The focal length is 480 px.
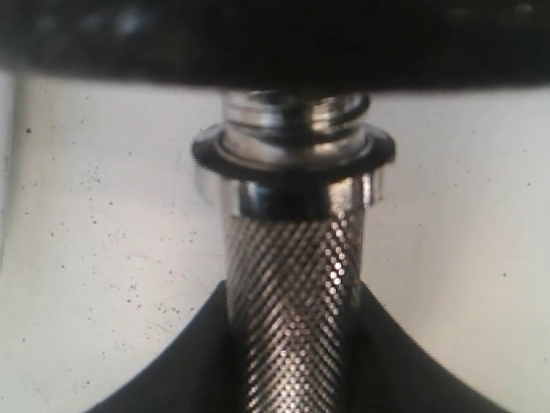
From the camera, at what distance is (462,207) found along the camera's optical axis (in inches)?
6.48

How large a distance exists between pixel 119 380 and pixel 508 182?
151mm

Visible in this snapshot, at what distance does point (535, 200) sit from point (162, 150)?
4.97 inches

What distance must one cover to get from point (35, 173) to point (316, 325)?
11.2cm

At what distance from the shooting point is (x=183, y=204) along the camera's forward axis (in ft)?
0.520

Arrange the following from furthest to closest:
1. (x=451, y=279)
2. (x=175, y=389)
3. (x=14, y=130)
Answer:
(x=451, y=279), (x=14, y=130), (x=175, y=389)

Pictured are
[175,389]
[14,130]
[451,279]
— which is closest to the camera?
[175,389]

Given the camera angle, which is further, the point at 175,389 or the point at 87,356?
the point at 87,356

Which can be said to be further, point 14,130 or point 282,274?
point 14,130

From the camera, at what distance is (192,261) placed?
16.4cm

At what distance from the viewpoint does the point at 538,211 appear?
16.6 cm

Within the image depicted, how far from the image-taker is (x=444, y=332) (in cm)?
17.7

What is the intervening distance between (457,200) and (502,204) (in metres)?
0.016

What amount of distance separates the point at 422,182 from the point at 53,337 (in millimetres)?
136

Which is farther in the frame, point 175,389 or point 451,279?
point 451,279

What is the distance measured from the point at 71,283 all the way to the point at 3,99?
0.062 metres

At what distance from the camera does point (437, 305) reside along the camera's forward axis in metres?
0.174

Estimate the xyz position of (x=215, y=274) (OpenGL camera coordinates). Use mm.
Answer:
(-20, -23, -165)

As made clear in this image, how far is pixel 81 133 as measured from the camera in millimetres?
151

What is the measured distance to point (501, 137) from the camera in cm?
15.9

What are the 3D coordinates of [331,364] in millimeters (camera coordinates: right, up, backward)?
(10, -28, -89)

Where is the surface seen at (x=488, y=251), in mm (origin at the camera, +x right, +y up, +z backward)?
(75, -16, -169)

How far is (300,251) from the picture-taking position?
0.079 metres
